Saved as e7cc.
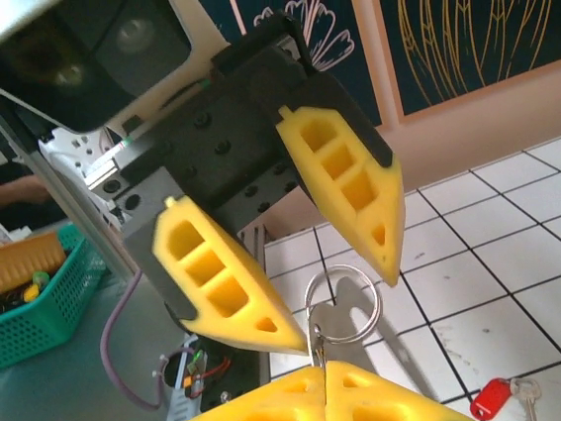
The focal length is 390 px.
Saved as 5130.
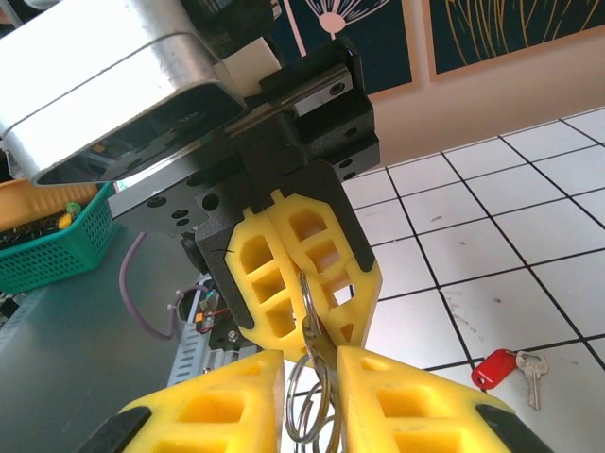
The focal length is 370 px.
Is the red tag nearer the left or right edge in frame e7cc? right
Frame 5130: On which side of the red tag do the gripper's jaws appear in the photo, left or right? left
